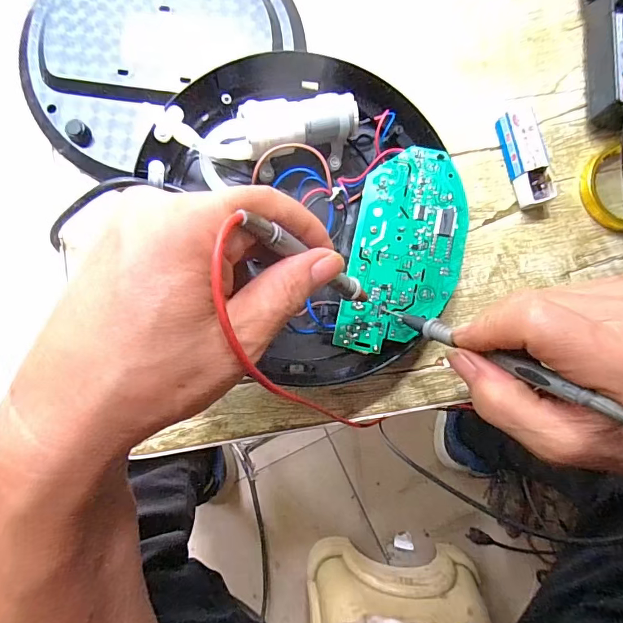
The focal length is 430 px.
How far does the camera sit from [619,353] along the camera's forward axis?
178 millimetres

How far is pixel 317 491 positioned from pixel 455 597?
0.867 feet

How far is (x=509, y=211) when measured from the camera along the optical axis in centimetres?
33.9

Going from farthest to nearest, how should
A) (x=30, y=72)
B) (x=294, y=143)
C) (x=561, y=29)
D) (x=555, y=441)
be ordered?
(x=561, y=29) > (x=30, y=72) > (x=294, y=143) > (x=555, y=441)

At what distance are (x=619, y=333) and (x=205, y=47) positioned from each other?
1.079 feet

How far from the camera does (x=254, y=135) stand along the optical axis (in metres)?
0.274

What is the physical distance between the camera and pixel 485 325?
0.210 m

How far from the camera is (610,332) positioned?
0.182m

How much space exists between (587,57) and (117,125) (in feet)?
1.226

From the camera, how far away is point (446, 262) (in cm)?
28.9

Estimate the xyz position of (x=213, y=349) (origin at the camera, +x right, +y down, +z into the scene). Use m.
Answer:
(-0.035, 0.013, 0.154)

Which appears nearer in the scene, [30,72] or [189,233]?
[189,233]

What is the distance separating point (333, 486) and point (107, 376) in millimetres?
712

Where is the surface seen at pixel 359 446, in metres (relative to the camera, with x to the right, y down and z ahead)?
(0.089, 0.247, 0.788)

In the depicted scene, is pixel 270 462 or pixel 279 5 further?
pixel 270 462

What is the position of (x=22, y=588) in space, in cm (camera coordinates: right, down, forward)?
(-9.9, 9.5, 14.8)

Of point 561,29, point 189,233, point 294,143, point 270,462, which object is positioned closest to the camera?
point 189,233

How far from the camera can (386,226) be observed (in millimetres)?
295

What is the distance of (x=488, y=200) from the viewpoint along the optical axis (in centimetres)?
33.9

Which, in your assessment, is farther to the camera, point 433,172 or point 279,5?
point 279,5

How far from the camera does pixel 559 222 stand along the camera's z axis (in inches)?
13.40

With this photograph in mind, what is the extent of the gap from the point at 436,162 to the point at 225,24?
19.2 centimetres

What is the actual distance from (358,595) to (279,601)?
0.646ft
